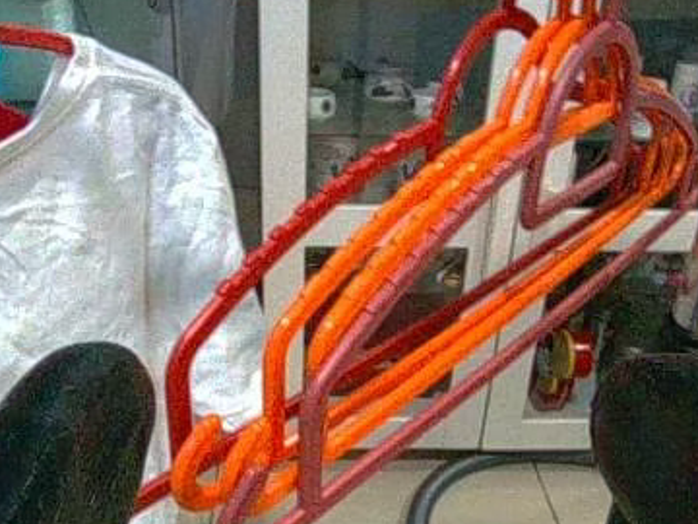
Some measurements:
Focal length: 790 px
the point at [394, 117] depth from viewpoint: 105.8 cm
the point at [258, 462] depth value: 21.7 cm
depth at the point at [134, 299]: 39.7 cm
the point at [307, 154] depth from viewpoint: 104.9 cm
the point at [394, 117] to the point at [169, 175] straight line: 69.3 cm
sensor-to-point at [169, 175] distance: 39.8 cm
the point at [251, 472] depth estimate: 21.3 cm
